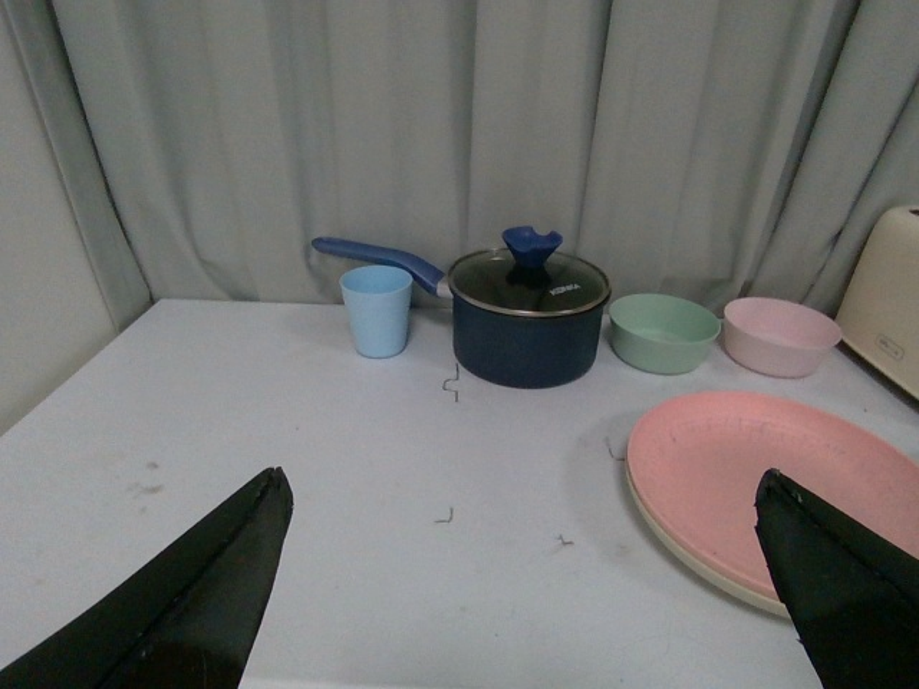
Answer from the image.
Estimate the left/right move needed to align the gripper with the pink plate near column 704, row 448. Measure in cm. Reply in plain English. Measured left/right from the fingertips, the pink plate near column 704, row 448 sits 20.5 centimeters to the right.
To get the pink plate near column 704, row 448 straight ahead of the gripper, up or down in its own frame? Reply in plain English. In the tool frame, the vertical direction toward the pink plate near column 704, row 448 is down.
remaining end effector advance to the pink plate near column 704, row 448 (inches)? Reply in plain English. Along the tool axis, the pink plate near column 704, row 448 sits beyond the tool tip by 12.3 inches.
